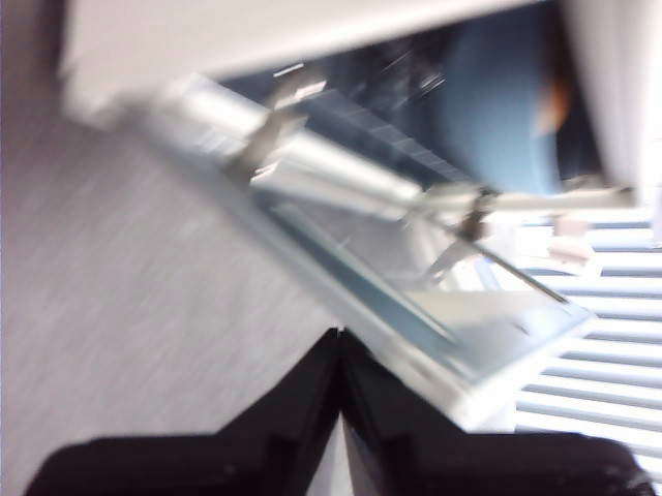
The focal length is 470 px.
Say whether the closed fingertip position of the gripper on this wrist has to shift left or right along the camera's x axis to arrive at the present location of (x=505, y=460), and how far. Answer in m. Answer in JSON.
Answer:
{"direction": "right", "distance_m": 0.018}

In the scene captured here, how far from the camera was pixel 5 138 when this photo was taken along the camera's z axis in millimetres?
174

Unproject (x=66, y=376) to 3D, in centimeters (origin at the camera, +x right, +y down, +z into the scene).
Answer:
(-11.3, 5.3, 19.7)

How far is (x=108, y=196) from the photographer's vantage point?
20.9 cm

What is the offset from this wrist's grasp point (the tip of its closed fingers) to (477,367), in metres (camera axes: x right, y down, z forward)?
(0.037, 0.003, 0.005)

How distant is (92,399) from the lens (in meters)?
0.206

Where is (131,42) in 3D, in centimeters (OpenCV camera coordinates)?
(-6.1, -6.1, 13.9)

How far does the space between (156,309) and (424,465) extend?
0.205 m

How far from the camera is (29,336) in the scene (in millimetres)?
184

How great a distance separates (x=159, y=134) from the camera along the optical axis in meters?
0.167

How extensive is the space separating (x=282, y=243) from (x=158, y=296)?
0.120m

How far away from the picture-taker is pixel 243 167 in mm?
189

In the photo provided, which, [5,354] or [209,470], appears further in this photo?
[5,354]

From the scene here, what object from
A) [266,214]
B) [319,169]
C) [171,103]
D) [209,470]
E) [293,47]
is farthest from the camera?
[319,169]

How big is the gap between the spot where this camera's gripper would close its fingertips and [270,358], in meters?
0.192

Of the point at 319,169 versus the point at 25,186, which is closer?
the point at 25,186

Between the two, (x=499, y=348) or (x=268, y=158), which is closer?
(x=499, y=348)

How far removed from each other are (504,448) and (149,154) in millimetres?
214

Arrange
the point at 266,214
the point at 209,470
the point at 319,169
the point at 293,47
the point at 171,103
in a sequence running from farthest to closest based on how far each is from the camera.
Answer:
the point at 319,169 → the point at 171,103 → the point at 266,214 → the point at 293,47 → the point at 209,470

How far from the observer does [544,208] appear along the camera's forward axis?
350 mm

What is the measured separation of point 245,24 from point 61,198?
124 mm

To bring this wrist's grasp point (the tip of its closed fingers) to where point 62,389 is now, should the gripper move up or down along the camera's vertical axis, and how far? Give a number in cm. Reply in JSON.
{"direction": "down", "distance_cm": 2.9}

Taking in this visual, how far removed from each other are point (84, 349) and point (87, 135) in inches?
3.60

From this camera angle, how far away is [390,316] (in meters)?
0.123

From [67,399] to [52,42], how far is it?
0.476ft

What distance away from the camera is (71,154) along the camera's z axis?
7.67 inches

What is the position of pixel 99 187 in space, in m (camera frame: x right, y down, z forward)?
(-0.104, -0.027, 0.205)
